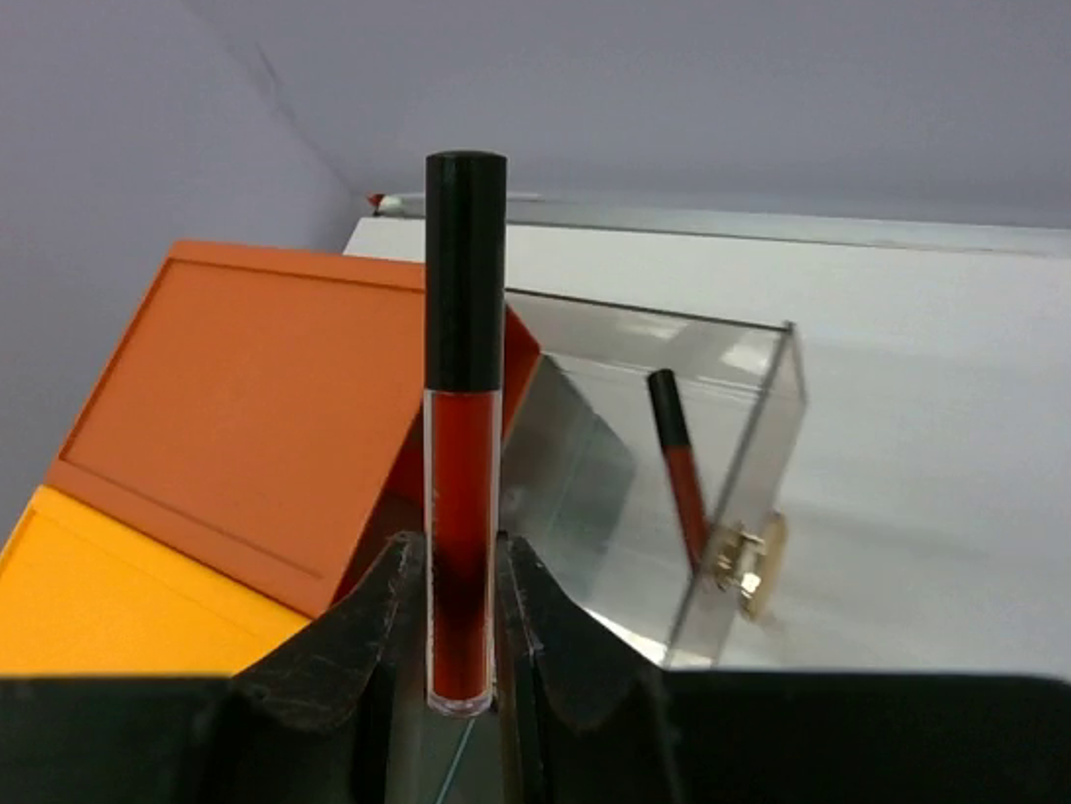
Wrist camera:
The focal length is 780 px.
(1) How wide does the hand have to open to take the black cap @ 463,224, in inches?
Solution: about 0.5 in
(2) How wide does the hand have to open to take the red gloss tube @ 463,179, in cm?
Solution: about 1.3 cm
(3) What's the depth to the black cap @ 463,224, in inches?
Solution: about 4.6 in
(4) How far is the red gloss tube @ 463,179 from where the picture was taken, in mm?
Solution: about 115 mm
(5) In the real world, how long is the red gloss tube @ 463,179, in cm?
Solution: about 9.9 cm
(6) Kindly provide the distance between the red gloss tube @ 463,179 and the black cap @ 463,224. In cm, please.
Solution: about 0.7 cm
